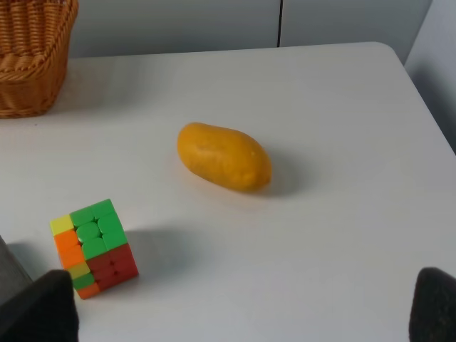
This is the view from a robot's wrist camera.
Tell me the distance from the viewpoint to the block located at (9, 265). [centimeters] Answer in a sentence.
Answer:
The range from the camera to the block located at (9, 265) is 38.3 centimeters.
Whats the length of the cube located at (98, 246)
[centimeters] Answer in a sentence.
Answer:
The overall length of the cube located at (98, 246) works out to 7.4 centimeters.
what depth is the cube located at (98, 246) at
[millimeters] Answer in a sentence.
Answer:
In camera coordinates, the cube located at (98, 246) has a depth of 354 millimeters.
